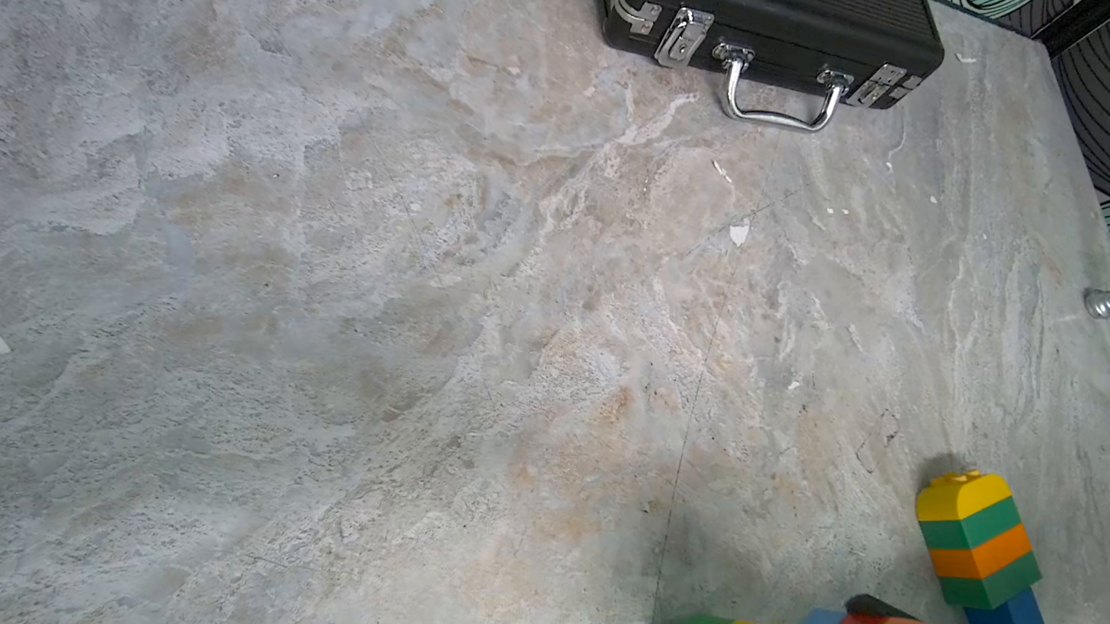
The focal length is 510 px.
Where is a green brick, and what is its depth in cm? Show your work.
Position in the image: (975, 593)
Opposite edges: (945, 599), (1040, 572)
Apparent size = sqrt((1040 - 945)^2 + (599 - 572)^2) = 99 px
Real size: about 7.1 cm
Distance from the camera = focal length * real size / apparent size = 510 * 7.1 / 99 = 36.6 cm
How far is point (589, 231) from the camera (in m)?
0.334
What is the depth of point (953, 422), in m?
0.422
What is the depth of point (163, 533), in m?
0.216
